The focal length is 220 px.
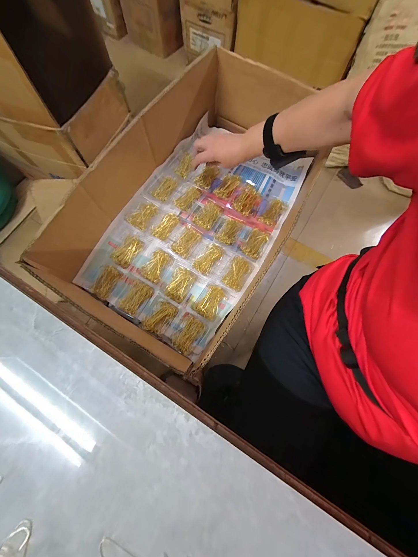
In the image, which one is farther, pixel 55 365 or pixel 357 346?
pixel 357 346

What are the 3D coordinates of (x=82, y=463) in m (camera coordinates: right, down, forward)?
(-0.122, 0.178, 0.213)

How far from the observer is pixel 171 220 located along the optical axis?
0.518 meters

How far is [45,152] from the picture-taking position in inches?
32.86

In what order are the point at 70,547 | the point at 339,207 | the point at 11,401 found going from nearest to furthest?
the point at 70,547 < the point at 11,401 < the point at 339,207

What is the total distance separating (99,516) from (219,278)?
0.387 meters

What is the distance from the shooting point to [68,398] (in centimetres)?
22.6

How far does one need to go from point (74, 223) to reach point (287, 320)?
0.440 meters

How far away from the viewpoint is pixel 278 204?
54.3cm

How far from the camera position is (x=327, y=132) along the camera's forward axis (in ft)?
1.070

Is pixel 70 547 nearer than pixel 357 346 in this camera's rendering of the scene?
Yes

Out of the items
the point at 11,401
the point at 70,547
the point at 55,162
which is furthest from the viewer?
the point at 55,162

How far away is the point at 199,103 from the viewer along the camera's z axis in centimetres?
58.9

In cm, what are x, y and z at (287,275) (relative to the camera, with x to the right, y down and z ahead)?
(38.7, -1.5, 109.2)

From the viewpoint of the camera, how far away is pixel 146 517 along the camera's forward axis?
0.199 m

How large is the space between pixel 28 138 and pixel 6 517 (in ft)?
3.329

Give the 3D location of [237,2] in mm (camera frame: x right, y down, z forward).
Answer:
(159, -1510, 1218)

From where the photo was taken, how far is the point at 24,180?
1241 mm

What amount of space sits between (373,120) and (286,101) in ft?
1.262

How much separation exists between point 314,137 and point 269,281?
780 millimetres

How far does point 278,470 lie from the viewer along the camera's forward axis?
0.219m

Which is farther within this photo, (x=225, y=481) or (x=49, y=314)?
(x=49, y=314)

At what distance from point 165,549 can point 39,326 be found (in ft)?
0.793
